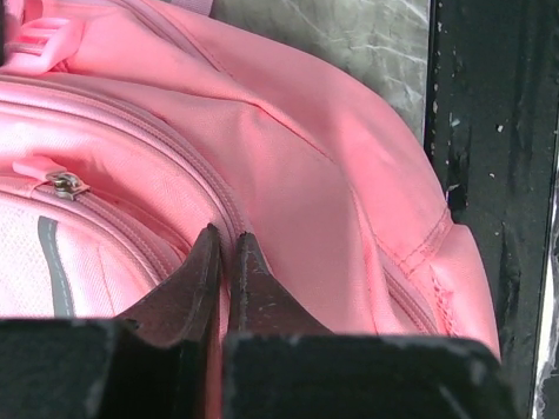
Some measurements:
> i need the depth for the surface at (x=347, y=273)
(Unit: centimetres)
17.6
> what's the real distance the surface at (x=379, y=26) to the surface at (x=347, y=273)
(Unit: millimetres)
145
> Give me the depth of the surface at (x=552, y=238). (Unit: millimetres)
246
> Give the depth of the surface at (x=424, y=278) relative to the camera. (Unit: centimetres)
20.3
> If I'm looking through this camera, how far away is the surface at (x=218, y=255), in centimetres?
12.2
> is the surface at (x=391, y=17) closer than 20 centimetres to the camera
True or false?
False
